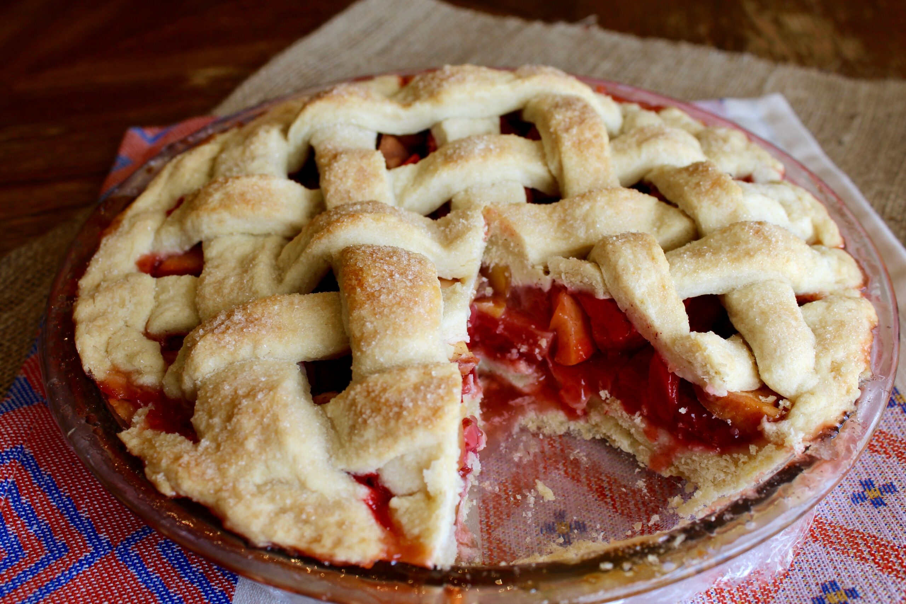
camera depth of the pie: 317mm
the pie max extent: 230mm
